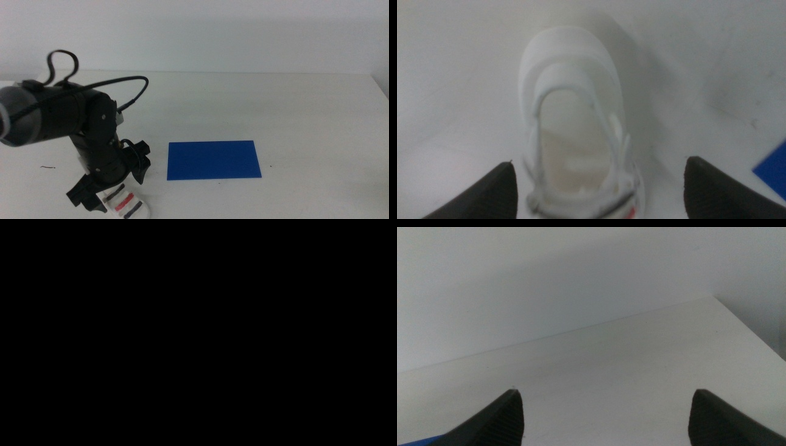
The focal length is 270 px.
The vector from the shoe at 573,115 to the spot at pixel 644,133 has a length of 0.041 m.
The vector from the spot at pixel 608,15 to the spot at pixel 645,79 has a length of 0.037 m.
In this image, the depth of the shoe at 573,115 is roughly 0.145 m.
